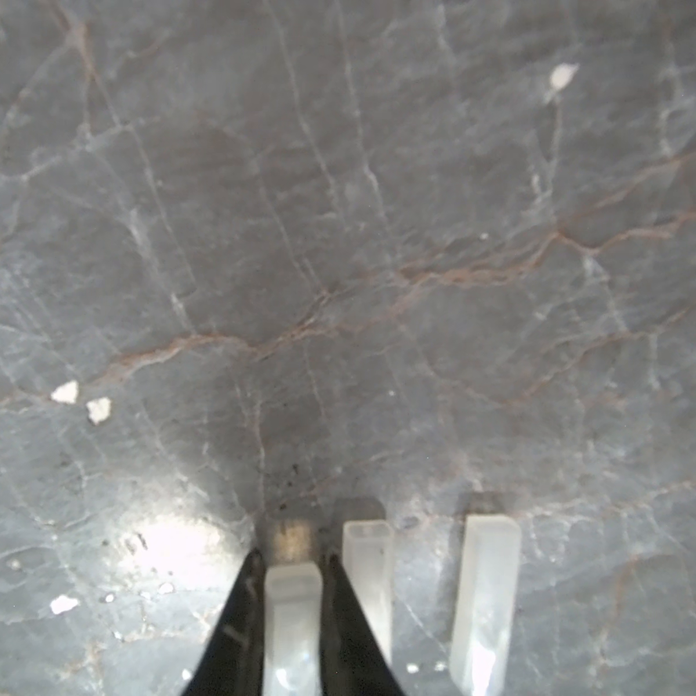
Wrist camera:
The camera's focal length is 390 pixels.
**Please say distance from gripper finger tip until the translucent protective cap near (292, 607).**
15 mm

